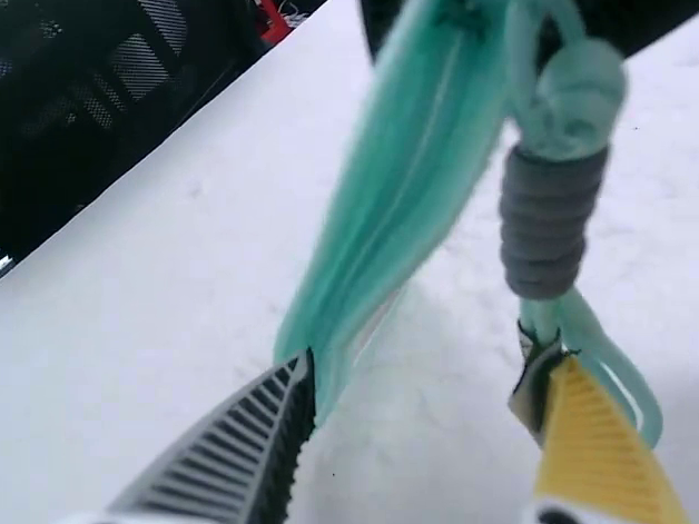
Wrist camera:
Query: Which one's nearer, the surface at (630,102) or the surface at (307,136)?
Result: The surface at (630,102)
Query: Say the depth of the surface at (232,316). (in inches)
Result: Approx. 13.1 in
Query: Would you say the surface at (69,268) is behind the surface at (298,490), depth-wise, from the camera's view? Answer yes or no.
Result: Yes
Query: Work out how far the surface at (39,99) is from the camera's viewpoint. (in inches)
Result: Approx. 20.5 in
Query: Distance from camera to the surface at (591,433): does it exceed 2 in? Answer yes or no.
Result: Yes
Query: Checking: how far is the surface at (232,316) from the surface at (591,433) (inches)?
Result: Approx. 10.5 in
Query: I'm wondering how far the surface at (69,268) is from the surface at (39,99). (in inches)
Result: Approx. 8.2 in
Query: distance from the surface at (307,136) to the surface at (298,490) (inches)?
Result: Approx. 10.6 in
